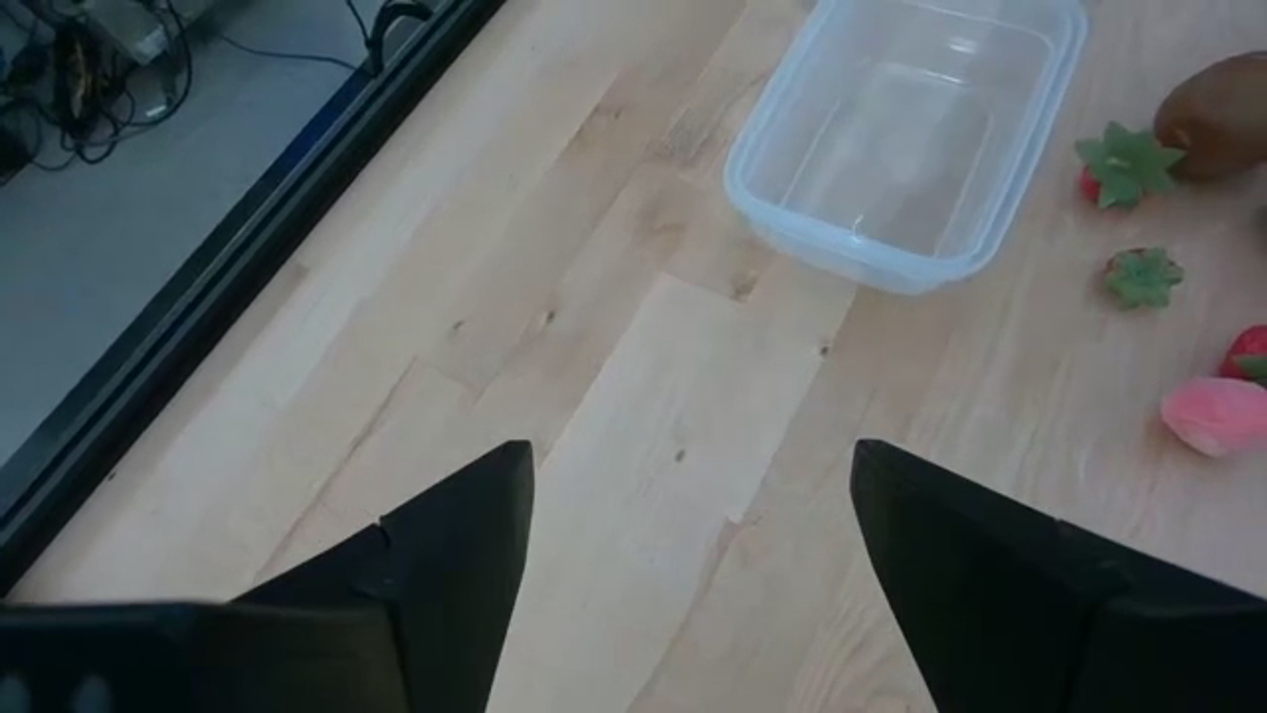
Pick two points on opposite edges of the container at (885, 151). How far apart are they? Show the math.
Real size ~ 12.5 cm
Opposite edges: (783, 61), (1032, 170)
Apparent size = sqrt((1032 - 783)**2 + (170 - 61)**2) = 272 px
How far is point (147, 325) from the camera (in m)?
1.460
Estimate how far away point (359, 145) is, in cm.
39.1
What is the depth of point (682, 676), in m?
0.259
